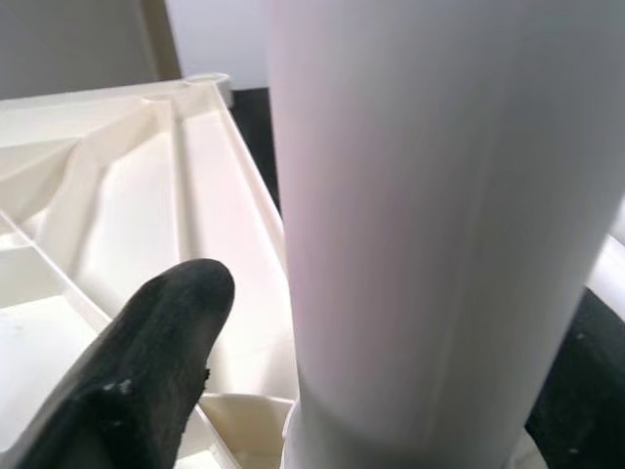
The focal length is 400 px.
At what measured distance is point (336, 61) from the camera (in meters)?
0.033

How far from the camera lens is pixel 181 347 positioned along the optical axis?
0.220 feet

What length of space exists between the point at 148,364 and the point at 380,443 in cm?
3.6

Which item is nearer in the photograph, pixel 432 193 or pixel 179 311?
pixel 432 193

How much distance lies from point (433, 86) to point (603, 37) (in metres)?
0.013

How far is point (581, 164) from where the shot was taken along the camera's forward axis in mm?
35

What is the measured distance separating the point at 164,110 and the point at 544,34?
1.342 ft

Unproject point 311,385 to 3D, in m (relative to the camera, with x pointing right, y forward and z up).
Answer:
(0.000, 0.061, -0.024)

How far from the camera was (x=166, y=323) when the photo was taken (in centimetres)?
6.7

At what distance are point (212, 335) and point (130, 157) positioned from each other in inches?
11.41

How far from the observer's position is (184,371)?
6.7cm

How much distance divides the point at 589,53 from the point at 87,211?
0.897 feet

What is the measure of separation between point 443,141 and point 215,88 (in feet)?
1.393

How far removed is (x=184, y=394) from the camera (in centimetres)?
6.6

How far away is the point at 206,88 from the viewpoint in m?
0.416

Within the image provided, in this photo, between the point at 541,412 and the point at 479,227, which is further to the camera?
the point at 541,412

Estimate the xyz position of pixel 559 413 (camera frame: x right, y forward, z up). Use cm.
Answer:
(3.9, 6.2, -2.9)

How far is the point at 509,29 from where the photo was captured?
30 millimetres

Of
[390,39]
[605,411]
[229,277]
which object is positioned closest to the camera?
[390,39]

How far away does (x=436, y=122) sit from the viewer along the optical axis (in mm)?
33

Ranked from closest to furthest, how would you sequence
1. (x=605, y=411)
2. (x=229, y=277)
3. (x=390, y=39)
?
(x=390, y=39) → (x=605, y=411) → (x=229, y=277)

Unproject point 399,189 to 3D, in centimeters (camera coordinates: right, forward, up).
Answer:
(0.8, 3.6, 0.3)
